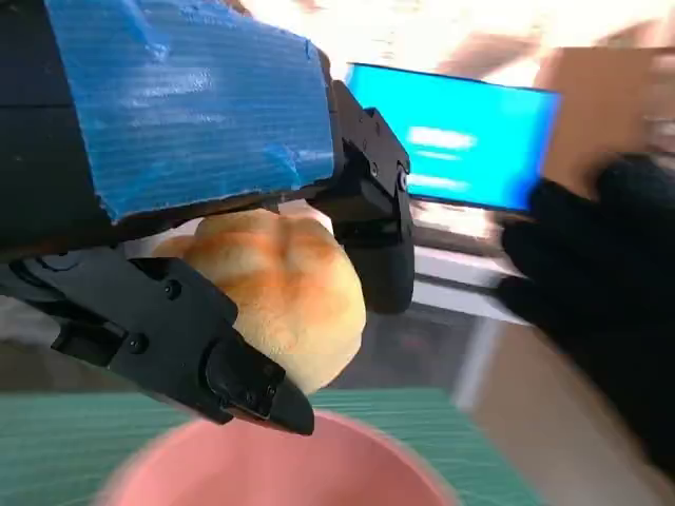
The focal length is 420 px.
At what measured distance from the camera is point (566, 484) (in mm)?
1406

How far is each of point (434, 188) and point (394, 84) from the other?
0.968 ft

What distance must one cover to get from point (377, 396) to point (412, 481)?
0.789 ft

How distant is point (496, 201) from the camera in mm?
1162

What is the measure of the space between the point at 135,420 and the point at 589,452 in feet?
5.857

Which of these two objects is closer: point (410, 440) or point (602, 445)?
point (410, 440)

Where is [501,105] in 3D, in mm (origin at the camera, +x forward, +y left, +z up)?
(1097, -441, 399)

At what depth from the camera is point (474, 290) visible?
1057 mm

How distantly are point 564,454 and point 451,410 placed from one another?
4.553 feet

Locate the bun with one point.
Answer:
[280, 290]

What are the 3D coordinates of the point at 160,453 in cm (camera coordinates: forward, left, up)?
(23.7, 10.1, -11.5)

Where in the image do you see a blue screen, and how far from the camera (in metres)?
(464,142), 1.122 metres

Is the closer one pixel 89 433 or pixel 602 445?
pixel 89 433

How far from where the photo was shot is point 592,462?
1537 millimetres

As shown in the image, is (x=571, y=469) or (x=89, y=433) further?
(x=571, y=469)

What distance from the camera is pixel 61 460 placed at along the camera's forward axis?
32.7 cm

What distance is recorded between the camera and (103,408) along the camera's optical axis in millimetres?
390

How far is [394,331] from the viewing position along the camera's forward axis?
1.063m

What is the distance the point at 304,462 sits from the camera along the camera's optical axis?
0.297 metres
